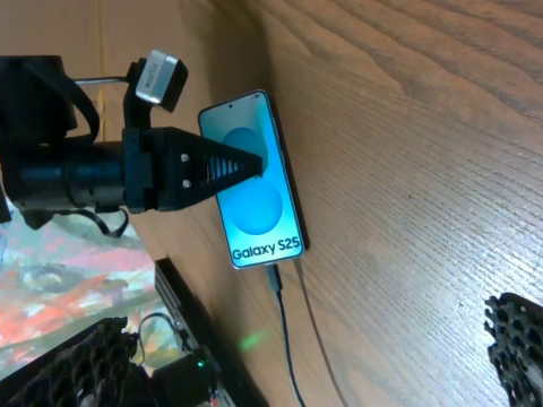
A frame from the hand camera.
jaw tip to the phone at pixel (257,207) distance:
229 mm.
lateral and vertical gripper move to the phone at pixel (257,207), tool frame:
34 mm to the left; 66 mm down.
